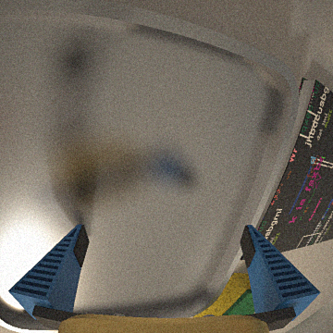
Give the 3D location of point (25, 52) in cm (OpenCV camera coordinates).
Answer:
(-6.8, -5.5, 9.1)

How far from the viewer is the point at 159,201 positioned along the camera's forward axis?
155mm

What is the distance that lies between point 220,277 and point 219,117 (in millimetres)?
152

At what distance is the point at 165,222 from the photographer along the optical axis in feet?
0.538

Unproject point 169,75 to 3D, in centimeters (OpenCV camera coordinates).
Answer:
(0.1, -5.0, 12.3)

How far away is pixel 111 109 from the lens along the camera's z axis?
120mm

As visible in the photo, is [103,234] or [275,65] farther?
[103,234]

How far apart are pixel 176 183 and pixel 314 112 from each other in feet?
0.404

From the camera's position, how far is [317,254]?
1.064 feet

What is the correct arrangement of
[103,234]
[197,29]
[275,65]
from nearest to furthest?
[197,29] < [275,65] < [103,234]

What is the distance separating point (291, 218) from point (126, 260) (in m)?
0.159

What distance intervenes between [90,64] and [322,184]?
231 millimetres

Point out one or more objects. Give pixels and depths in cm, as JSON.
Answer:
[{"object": "tray", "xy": [105, 150], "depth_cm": 12.7}, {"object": "sponge", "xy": [233, 298], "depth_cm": 21.8}, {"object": "book", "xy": [319, 170], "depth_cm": 19.3}]

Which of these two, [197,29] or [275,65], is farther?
[275,65]

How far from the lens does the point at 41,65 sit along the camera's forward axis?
0.097m

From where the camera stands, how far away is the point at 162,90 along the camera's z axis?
12.5cm

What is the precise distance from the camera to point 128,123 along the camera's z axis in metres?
0.126

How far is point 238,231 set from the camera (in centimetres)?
19.2
